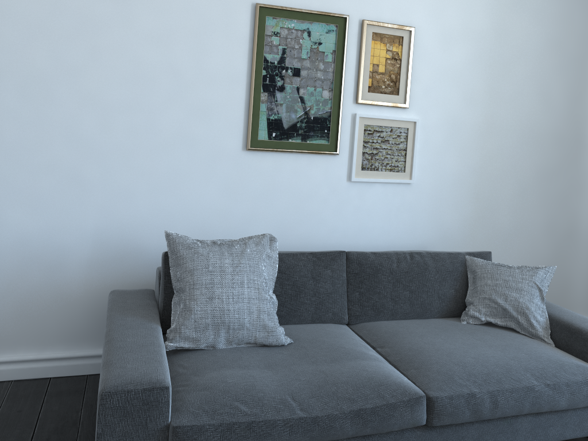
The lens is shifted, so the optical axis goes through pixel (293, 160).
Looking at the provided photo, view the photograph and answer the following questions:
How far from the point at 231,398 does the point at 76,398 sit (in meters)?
1.07

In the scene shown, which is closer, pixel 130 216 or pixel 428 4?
pixel 130 216

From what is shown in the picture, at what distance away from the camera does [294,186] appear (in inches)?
116

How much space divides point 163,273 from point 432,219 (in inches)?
68.5

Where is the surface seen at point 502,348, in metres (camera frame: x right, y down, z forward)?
(0.96, 0.87, 2.34)

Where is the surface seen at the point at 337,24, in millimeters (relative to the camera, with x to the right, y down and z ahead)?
(256, -792, 2949)

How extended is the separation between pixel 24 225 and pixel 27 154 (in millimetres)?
357

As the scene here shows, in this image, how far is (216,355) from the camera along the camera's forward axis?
6.78 feet

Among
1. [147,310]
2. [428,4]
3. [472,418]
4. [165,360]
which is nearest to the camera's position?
[165,360]

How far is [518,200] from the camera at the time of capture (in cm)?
345

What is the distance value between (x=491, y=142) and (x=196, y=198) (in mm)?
1963

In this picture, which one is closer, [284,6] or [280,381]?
[280,381]

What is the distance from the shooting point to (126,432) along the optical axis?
159 centimetres

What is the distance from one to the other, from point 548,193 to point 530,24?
117cm

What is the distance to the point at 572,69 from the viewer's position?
11.6 feet

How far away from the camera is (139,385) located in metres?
1.61

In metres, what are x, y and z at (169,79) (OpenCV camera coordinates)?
(-0.66, -0.43, 2.68)

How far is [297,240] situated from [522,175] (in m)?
1.65

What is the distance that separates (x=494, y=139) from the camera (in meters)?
3.36

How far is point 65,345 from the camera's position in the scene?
2601 mm

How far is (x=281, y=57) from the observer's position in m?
2.86

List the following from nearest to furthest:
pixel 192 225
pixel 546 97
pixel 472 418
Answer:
pixel 472 418
pixel 192 225
pixel 546 97

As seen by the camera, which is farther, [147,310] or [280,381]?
[147,310]
